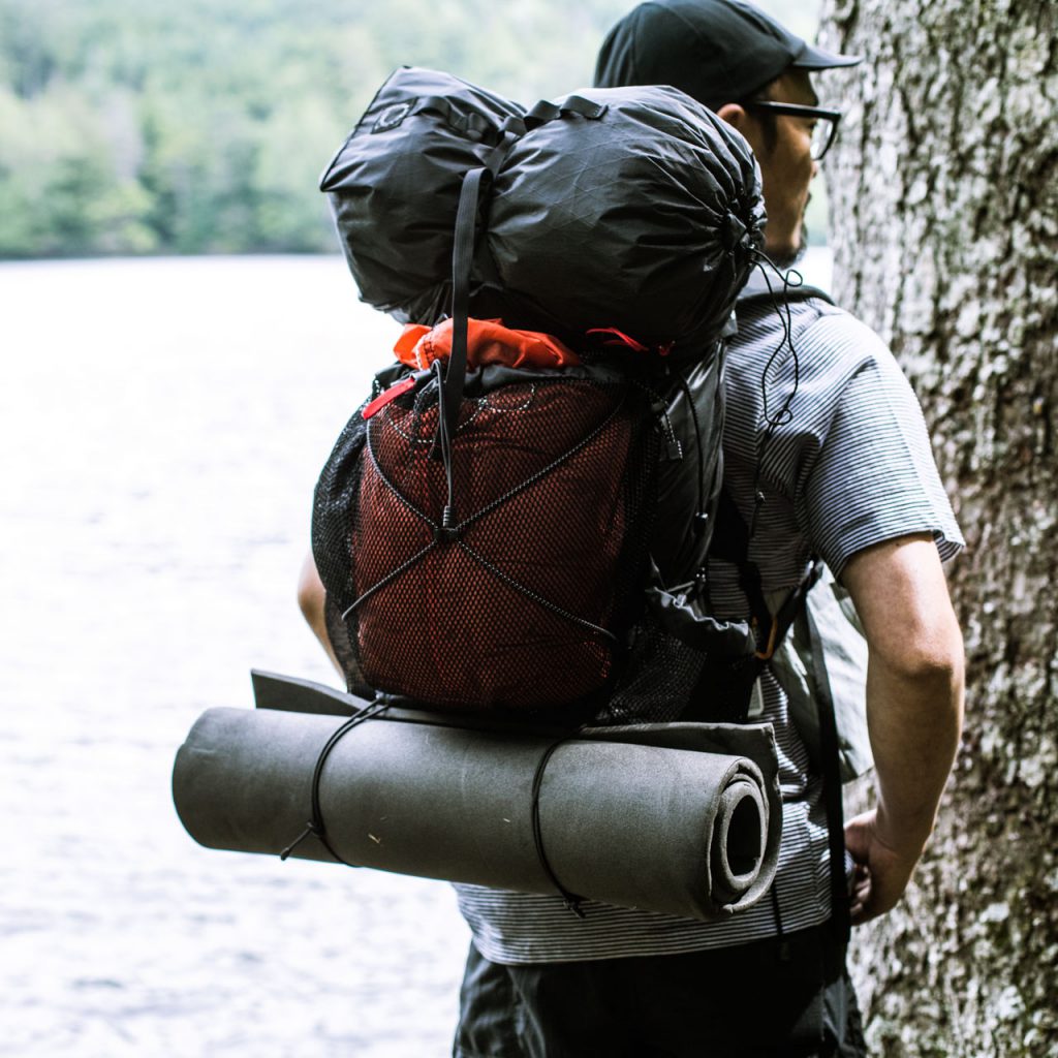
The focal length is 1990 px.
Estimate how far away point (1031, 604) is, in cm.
264.2
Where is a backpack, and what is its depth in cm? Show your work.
Location: (502, 439)
Endpoints: (476, 709), (577, 95)
Span in the image = √((577 - 476)² + (709 - 95)²) = 622 px
Physical span ≈ 57.6 cm
Depth = focal length × physical span / span in the image = 1990 × 57.6 / 622 = 184.3 cm
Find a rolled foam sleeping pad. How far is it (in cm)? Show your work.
Location: (481, 802)
Endpoints: (173, 777), (778, 828)
Span in the image = √((778 - 173)² + (828 - 777)²) = 607 px
Physical span ≈ 56.7 cm
Depth = focal length × physical span / span in the image = 1990 × 56.7 / 607 = 185.9 cm
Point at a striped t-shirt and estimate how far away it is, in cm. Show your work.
Location: (800, 516)
Endpoints: (635, 955), (874, 336)
Span in the image = √((874 - 635)² + (955 - 336)²) = 664 px
Physical span ≈ 66.8 cm
Depth = focal length × physical span / span in the image = 1990 × 66.8 / 664 = 200.2 cm
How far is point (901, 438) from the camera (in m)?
1.959
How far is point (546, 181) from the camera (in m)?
1.831
